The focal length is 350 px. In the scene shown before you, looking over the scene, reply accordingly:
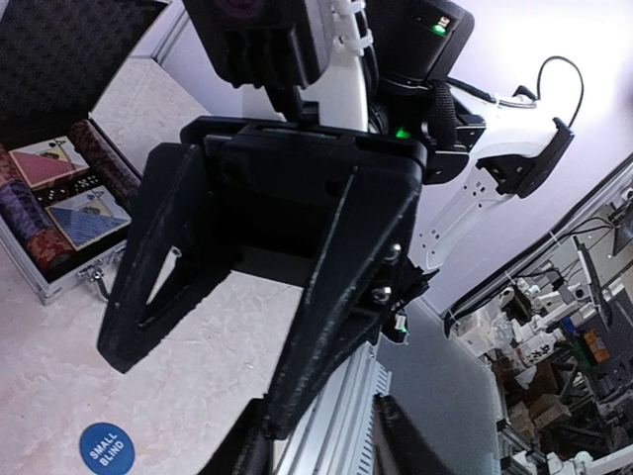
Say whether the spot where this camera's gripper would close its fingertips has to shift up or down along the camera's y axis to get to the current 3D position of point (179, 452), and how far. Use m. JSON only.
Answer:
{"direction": "down", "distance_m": 0.143}

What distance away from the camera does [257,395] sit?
1.190 feet

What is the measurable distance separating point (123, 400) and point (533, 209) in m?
0.831

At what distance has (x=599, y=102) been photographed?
21.80 inches

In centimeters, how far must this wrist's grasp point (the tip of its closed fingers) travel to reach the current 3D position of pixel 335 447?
34.7

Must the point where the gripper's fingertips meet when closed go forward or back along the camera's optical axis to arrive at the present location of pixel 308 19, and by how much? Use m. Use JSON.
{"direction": "back", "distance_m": 0.021}

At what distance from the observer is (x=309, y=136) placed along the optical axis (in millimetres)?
119

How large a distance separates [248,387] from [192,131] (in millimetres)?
312

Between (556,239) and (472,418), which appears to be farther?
(556,239)

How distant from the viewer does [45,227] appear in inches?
10.18

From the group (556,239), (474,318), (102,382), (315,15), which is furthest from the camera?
(474,318)

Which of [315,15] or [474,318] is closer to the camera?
[315,15]

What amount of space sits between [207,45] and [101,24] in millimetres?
332

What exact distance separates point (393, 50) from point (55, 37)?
334 millimetres

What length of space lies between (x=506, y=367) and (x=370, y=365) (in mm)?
624

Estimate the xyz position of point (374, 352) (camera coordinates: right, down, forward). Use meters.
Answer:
(0.095, 0.191, 0.560)

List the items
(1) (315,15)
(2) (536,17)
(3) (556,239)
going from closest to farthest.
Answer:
(1) (315,15)
(2) (536,17)
(3) (556,239)

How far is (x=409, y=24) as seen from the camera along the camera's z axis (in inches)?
5.61

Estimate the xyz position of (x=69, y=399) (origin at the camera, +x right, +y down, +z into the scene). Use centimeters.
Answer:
(-20.8, 13.5, 22.0)

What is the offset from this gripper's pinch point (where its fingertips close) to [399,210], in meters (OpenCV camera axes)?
(0.021, -0.058, 0.001)

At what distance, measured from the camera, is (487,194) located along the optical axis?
443 millimetres

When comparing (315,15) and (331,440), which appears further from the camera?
(331,440)

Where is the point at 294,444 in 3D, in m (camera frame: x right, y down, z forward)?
(-0.026, 0.231, 0.345)

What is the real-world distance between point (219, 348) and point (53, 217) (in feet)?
0.762

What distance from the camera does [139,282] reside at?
0.095 meters

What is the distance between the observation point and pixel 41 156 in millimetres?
312

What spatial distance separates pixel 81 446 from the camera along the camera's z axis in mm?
201
